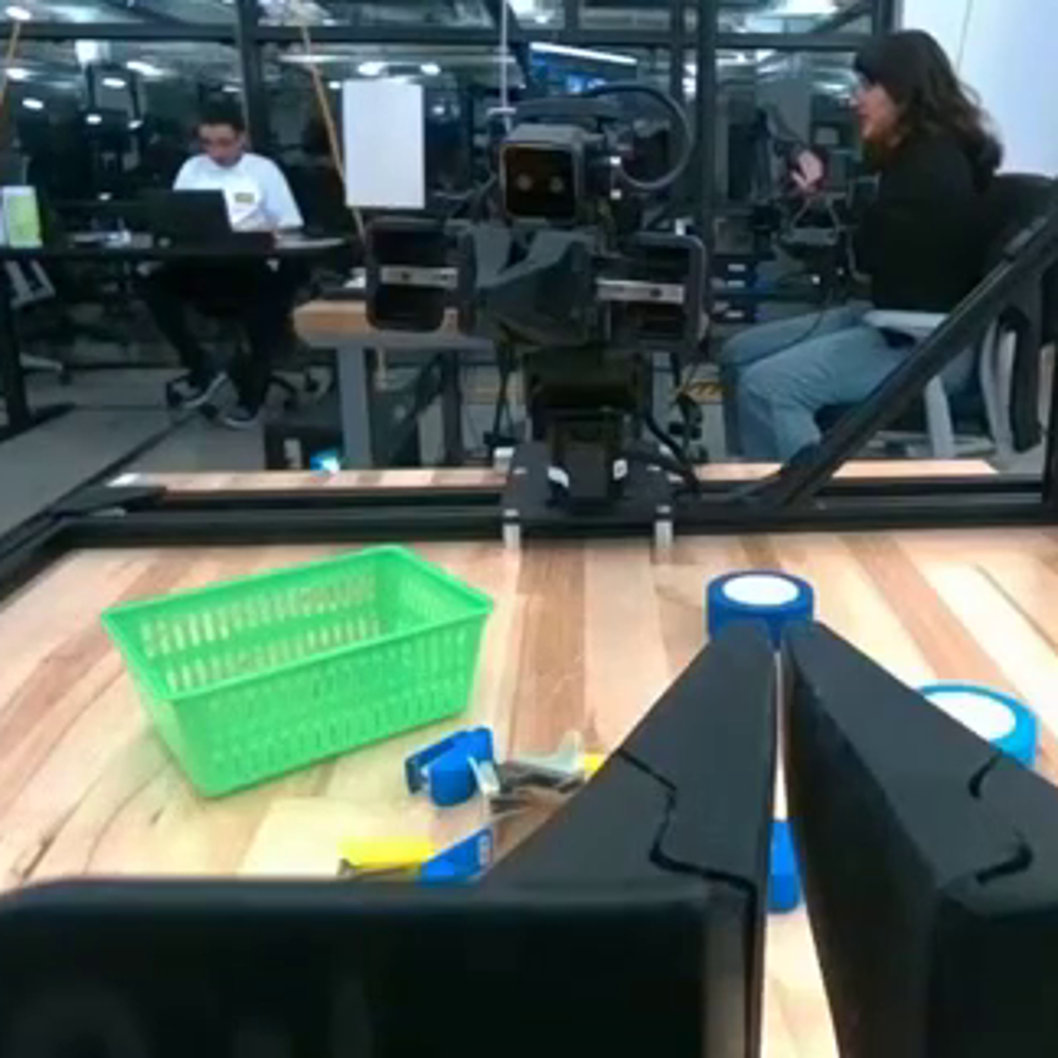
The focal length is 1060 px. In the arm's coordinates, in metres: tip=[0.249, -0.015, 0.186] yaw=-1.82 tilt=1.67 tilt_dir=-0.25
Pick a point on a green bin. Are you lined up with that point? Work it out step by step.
Green bin: at (354, 654)
Spot straight below the gripper: below the image
Offset right in the image ≈ -0.153 m
Offset up in the image ≈ 0.324 m
Image right, in the arm's axes = (cos(yaw), sin(yaw)) = (cos(-1.82), sin(-1.82)) = (-0.247, -0.969)
Image up, in the arm's axes = (-sin(yaw), cos(yaw)) = (0.969, -0.247)
Move = offset right × image right + offset up × image up = -0.153 × (-0.247, -0.969) + 0.324 × (0.969, -0.247) = (0.352, 0.068) m
Target = tip + move = (0.249, -0.015) + (0.352, 0.068) = (0.601, 0.053) m
Distance to move = √(0.352² + 0.068²) = 0.359 m
Lined up (within 0.02 m)? 0.359 ≥ 0.02, so no
